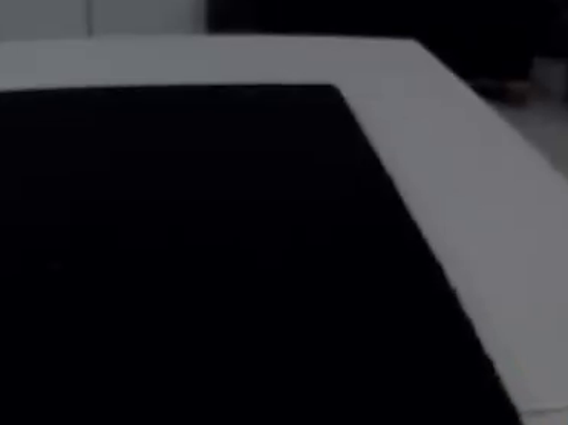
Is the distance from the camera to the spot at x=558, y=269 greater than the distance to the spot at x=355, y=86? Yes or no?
no
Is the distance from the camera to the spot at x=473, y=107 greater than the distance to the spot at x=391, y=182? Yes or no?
yes
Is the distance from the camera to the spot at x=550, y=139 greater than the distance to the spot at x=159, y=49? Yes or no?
yes
